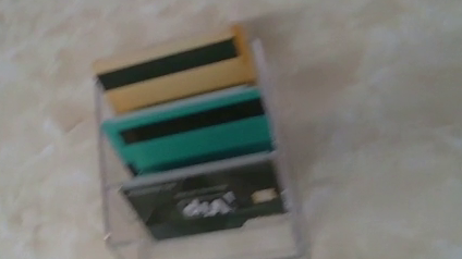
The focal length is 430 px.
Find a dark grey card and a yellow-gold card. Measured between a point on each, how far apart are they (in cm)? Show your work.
Dark grey card: pixel (208, 199), depth ≈ 24.0 cm
Yellow-gold card: pixel (175, 69), depth ≈ 24.5 cm
Gap in the image plane ≈ 7.6 cm
Depth gap = 24.5 − 24.0 = 0.5 cm
Total distance = √(gap in the image plane² + depth gap²) = √(7.6² + 0.5²) = 7.6 cm
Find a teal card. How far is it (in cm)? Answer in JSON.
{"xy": [192, 130], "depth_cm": 24.2}
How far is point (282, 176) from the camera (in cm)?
22.9
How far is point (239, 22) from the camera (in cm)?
33.1
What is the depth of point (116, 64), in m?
0.25
